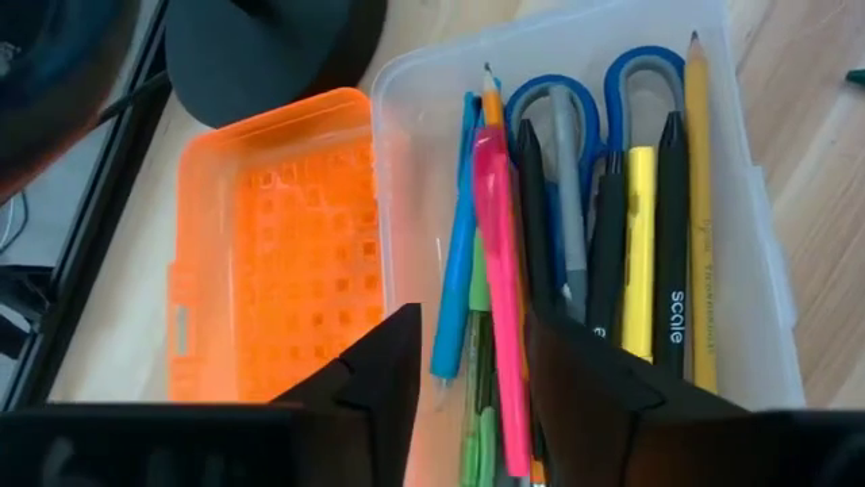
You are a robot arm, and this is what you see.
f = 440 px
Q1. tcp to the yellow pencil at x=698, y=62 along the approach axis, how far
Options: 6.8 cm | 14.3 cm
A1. 6.8 cm

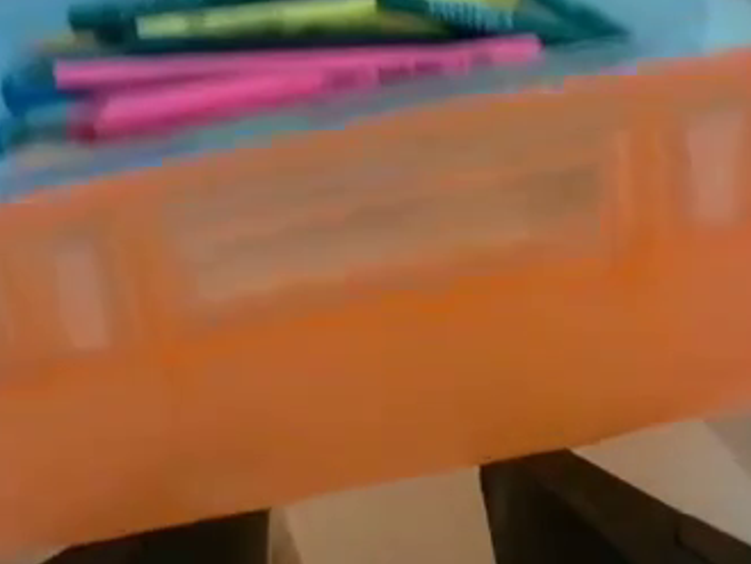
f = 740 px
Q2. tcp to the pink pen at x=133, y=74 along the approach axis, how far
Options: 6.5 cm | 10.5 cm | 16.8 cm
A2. 16.8 cm

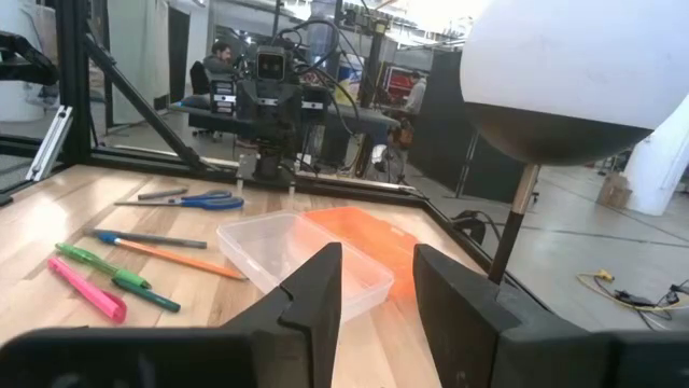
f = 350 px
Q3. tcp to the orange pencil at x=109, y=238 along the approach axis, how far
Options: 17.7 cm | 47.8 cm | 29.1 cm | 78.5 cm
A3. 29.1 cm

